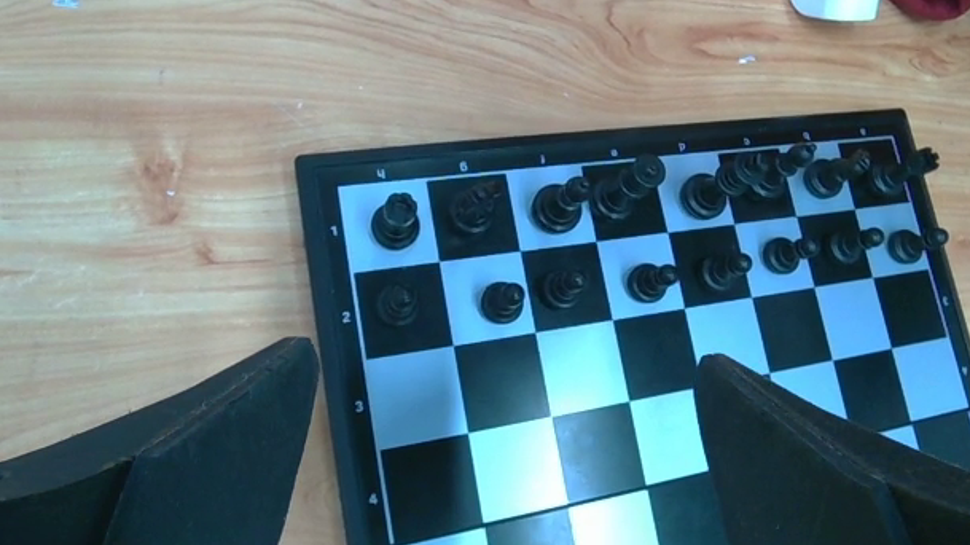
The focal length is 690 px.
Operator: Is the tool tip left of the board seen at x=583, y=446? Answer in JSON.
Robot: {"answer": true}
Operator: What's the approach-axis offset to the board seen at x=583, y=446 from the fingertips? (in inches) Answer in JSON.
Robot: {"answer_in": 1.3}
